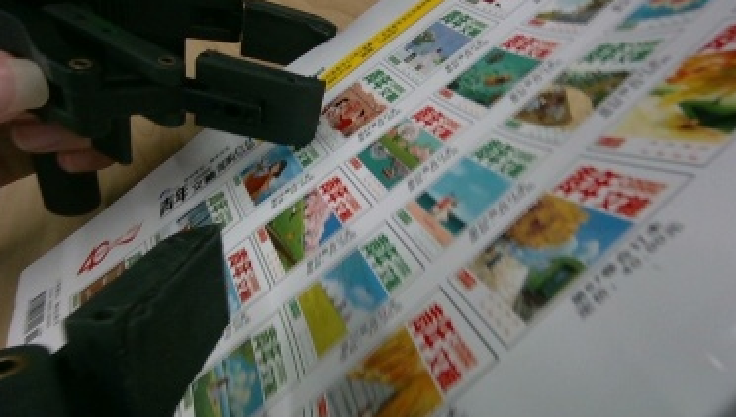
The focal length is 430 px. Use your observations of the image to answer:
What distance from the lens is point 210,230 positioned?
0.273ft

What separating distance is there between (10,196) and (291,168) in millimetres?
245

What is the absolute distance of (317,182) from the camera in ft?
0.464

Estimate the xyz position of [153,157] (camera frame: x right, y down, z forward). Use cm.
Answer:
(-11.6, -2.8, 23.2)

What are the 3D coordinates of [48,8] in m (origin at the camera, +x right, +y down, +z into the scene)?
(-0.099, -0.062, 0.134)

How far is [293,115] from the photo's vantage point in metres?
0.146

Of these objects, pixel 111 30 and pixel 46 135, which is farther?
pixel 46 135

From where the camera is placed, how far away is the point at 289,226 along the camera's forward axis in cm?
13.5

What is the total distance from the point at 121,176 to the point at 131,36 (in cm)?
12.3

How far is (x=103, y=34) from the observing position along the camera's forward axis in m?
0.133

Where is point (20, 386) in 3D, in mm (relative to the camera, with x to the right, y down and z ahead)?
(-43, 22, 53)

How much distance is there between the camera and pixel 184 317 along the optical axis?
0.233 ft

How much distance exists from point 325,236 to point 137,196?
110 millimetres

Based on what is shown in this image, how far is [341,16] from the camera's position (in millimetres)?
231

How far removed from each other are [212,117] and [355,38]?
72 millimetres

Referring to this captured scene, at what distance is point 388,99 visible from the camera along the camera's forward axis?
0.149 metres

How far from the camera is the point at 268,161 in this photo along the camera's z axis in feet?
0.528

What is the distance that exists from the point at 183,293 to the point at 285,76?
0.295ft

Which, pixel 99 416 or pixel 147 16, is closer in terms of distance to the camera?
pixel 99 416

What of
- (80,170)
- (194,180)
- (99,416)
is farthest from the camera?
(80,170)

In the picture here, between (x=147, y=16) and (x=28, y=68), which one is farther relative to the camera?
(x=147, y=16)

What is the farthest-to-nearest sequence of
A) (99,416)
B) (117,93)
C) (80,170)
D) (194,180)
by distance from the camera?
1. (80,170)
2. (194,180)
3. (117,93)
4. (99,416)

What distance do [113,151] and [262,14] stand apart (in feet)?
0.279
